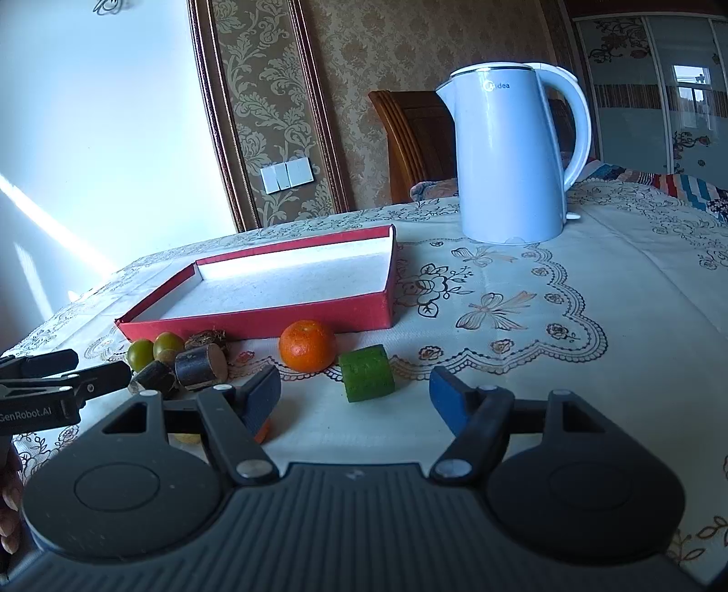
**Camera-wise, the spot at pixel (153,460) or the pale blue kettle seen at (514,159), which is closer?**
The closer one is the spot at pixel (153,460).

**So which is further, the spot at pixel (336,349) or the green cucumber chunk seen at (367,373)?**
The spot at pixel (336,349) is further.

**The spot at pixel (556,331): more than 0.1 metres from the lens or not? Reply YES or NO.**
YES

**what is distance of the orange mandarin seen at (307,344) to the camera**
Looks like 0.235 metres.

